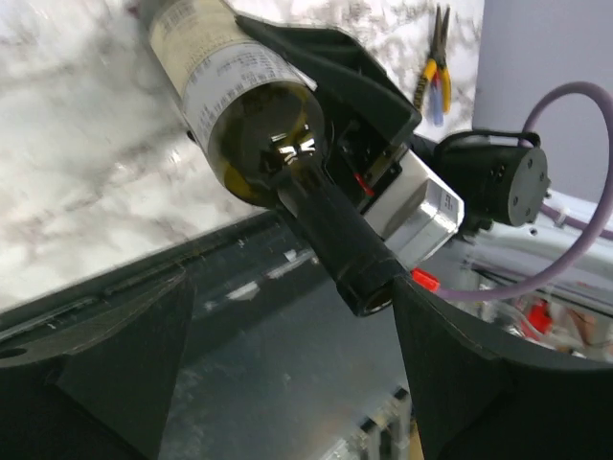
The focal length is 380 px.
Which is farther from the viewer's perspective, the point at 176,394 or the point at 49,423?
the point at 176,394

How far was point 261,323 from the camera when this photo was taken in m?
0.495

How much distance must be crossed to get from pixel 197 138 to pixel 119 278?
208 mm

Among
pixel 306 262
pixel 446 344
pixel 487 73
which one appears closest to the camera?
pixel 446 344

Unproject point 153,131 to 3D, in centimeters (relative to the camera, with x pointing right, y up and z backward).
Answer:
(-14.1, 9.3, -33.8)

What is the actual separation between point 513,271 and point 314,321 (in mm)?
491

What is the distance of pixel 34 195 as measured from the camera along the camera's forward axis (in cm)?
29.2

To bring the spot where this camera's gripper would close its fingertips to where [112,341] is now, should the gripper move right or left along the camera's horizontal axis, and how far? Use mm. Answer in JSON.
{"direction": "left", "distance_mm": 39}

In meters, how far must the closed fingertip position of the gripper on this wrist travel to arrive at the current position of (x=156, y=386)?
0.061

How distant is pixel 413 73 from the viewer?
0.557 metres

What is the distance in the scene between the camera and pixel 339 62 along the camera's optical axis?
9.64 inches

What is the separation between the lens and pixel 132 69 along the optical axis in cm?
31.2

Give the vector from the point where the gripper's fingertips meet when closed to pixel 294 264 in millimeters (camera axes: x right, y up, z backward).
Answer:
(-14, -22, -357)

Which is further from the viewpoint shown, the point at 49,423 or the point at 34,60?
the point at 34,60

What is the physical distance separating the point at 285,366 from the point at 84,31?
0.464m

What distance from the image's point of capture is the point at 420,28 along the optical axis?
538 mm

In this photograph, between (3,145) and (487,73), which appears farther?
(487,73)

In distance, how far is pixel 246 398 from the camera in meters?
0.518

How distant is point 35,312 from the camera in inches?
12.50

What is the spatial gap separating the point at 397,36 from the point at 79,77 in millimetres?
403

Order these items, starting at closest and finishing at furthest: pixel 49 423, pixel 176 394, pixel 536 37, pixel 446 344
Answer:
pixel 49 423 < pixel 446 344 < pixel 176 394 < pixel 536 37

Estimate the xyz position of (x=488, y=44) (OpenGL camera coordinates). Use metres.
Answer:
(0.330, 0.350, -0.684)

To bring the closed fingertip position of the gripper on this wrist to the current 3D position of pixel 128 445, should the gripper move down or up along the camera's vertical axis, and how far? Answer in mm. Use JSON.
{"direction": "down", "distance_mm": 34}

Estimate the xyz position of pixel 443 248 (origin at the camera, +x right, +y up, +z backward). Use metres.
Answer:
(0.281, -0.029, -0.784)

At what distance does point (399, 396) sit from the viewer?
842mm

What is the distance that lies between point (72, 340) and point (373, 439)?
0.839m

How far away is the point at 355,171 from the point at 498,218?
0.110 m
